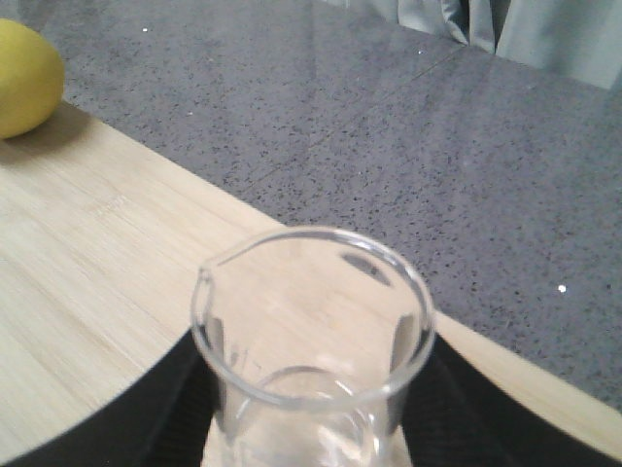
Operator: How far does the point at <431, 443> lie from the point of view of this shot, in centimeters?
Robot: 9.2 cm from the camera.
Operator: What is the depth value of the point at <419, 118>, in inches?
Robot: Looks like 14.3 in.
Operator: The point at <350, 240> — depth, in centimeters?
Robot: Estimated at 11.0 cm.
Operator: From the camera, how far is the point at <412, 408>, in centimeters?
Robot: I'd estimate 10.3 cm.
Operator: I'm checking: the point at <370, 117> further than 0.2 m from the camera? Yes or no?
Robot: yes
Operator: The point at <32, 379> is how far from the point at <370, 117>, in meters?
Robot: Estimated: 0.275 m.
